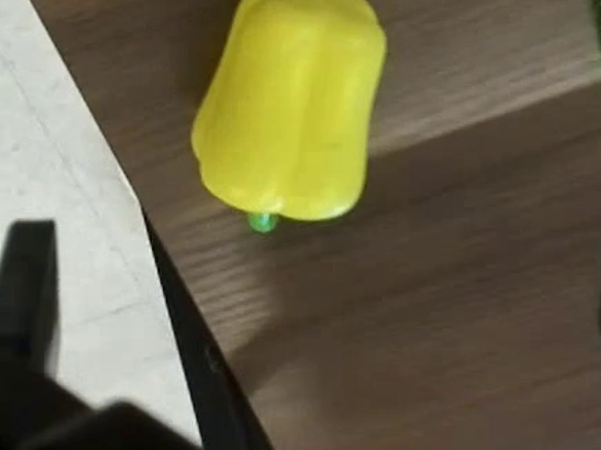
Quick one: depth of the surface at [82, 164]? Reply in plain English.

The estimated depth of the surface at [82, 164] from the camera is 41.3 inches.

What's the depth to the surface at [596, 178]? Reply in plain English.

The range from the camera to the surface at [596, 178] is 12.3 inches.

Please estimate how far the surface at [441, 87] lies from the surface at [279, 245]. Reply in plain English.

The Euclidean distance from the surface at [441, 87] to the surface at [279, 245] measures 2.7 inches.

